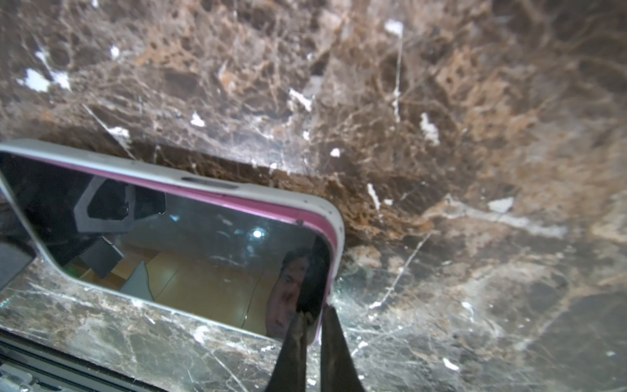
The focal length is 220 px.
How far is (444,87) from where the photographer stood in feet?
0.208

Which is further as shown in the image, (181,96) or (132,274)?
(132,274)

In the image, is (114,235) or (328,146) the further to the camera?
(114,235)

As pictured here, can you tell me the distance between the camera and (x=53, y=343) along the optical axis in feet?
0.602

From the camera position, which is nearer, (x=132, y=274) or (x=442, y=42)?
(x=442, y=42)

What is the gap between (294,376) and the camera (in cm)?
6.0

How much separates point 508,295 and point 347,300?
0.065 meters

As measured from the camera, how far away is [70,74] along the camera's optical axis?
81mm

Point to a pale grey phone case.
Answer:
[257, 193]

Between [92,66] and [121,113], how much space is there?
0.016 meters

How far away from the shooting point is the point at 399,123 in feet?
0.227

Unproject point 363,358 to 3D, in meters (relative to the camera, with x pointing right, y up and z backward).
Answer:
(0.028, -0.085, -0.121)

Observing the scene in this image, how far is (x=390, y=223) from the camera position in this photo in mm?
84

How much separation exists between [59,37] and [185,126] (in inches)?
1.94

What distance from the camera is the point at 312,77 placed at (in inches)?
2.69

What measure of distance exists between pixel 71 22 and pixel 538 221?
170 millimetres

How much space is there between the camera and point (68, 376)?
0.656 feet

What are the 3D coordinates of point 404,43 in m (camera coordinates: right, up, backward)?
(0.025, 0.039, -0.061)
